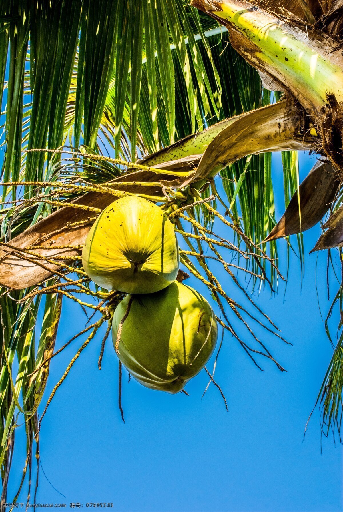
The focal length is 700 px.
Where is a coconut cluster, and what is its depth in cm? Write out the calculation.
Location: (151, 296)
Edges: (116, 200), (182, 388)
Size in pixels = √((182 − 116)² + (388 − 200)²) = 199 px
True size ≈ 35.6 cm
Distance from the camera = focal length × true size / size in pixels = 700 × 35.6 / 199 = 125.2 cm
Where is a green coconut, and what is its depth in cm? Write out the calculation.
Location: (165, 336)
Edges: (137, 379), (195, 291)
Size in pixels = √((195 − 137)² + (379 − 291)²) = 105 px
True size ≈ 19.2 cm
Distance from the camera = focal length × true size / size in pixels = 700 × 19.2 / 105 = 128.0 cm
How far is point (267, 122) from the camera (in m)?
1.463
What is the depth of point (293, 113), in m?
1.426
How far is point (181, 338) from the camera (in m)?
1.259
